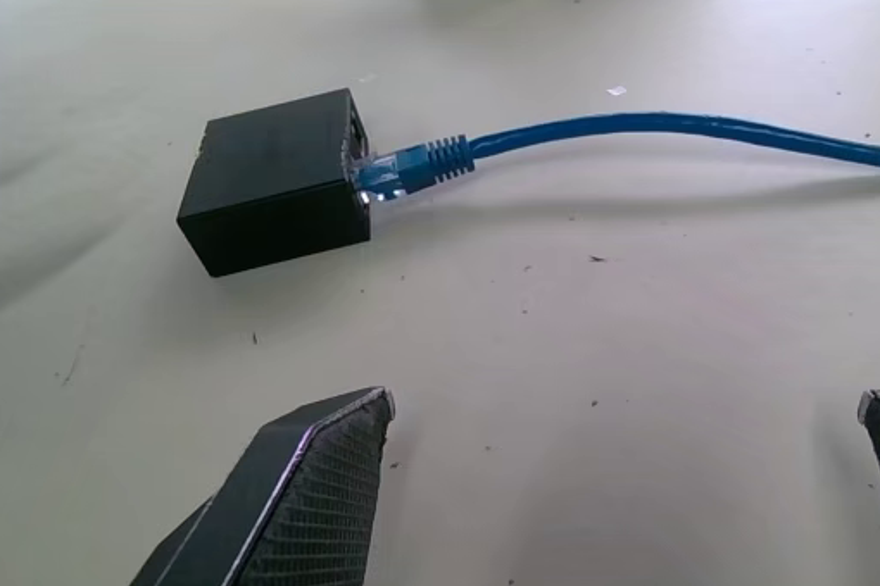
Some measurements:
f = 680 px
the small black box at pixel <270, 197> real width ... 41 millimetres
